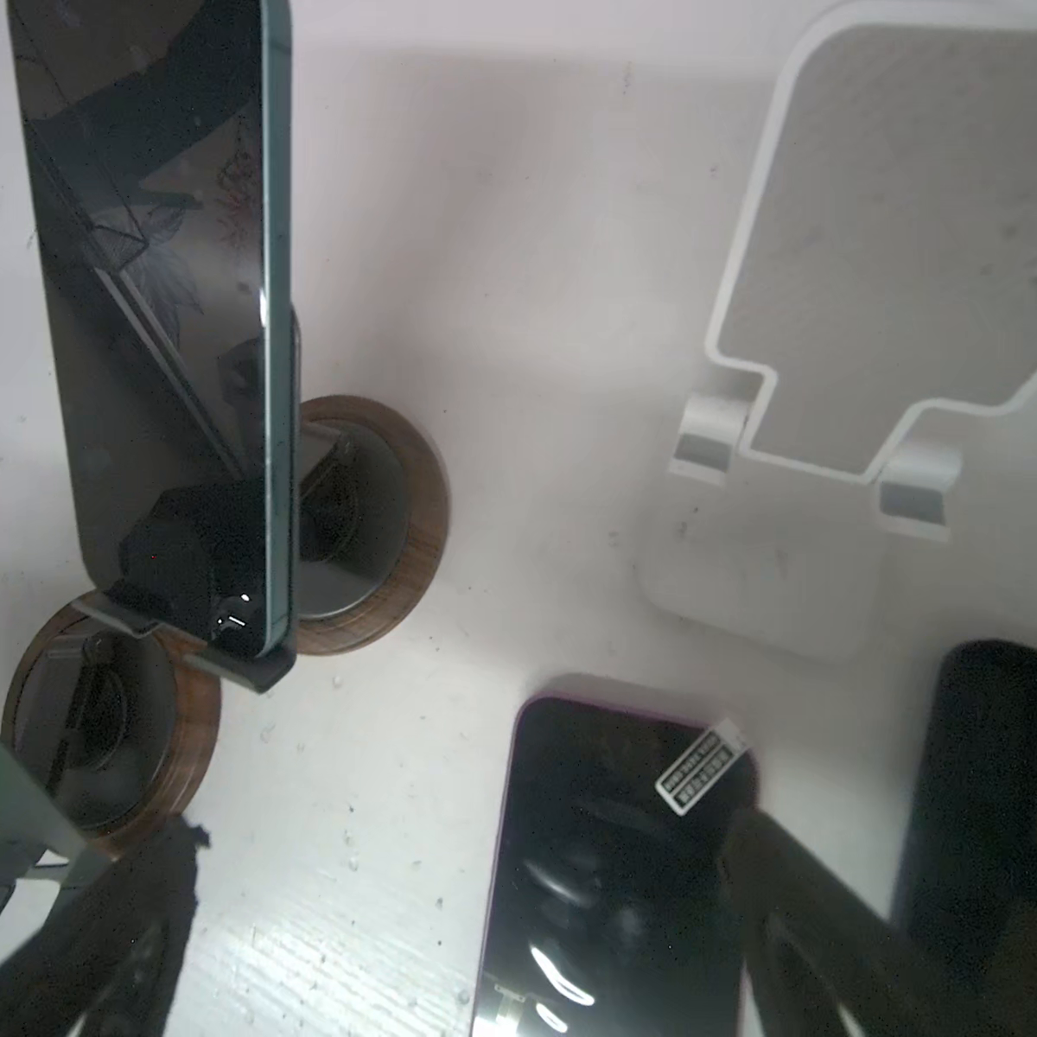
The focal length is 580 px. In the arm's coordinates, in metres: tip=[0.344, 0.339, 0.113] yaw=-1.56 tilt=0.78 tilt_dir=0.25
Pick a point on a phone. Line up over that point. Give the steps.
Phone: at (150, 84)
Where the gripper would land: (529, 770)
Gap right in the image ≈ -0.057 m
Gap up in the image ≈ 0.133 m
Image right, in the arm's axes = (cos(yaw), sin(yaw)) = (cos(-1.56), sin(-1.56)) = (0.011, -1.000)
Image up, in the arm's axes = (-sin(yaw), cos(yaw)) = (1.000, 0.011)
Move = gap right × image right + gap up × image up = -0.057 × (0.011, -1.000) + 0.133 × (1.000, 0.011) = (0.132, 0.058) m
Target = tip + move = (0.344, 0.339) + (0.132, 0.058) = (0.476, 0.397) m
Distance to move = √(0.132² + 0.058²) = 0.144 m
Lined up to begin with (within 0.02 m)? 0.144 ≥ 0.02, so no
